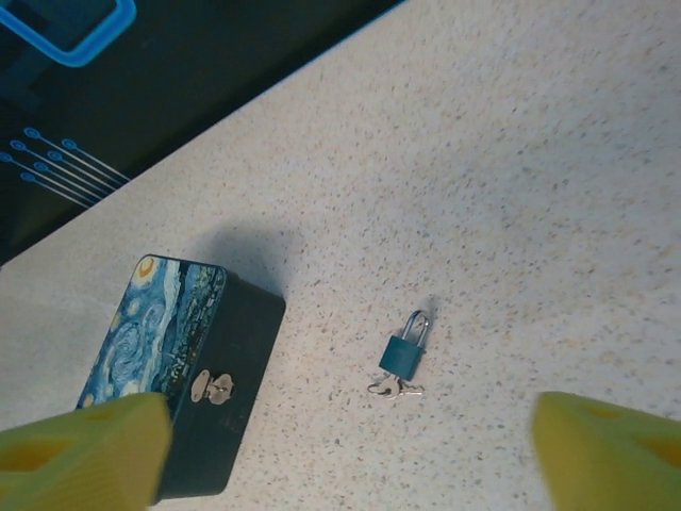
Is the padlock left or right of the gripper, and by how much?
I'd say 3.7 centimetres right.

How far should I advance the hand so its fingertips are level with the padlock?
15.4 centimetres from the fingertips.

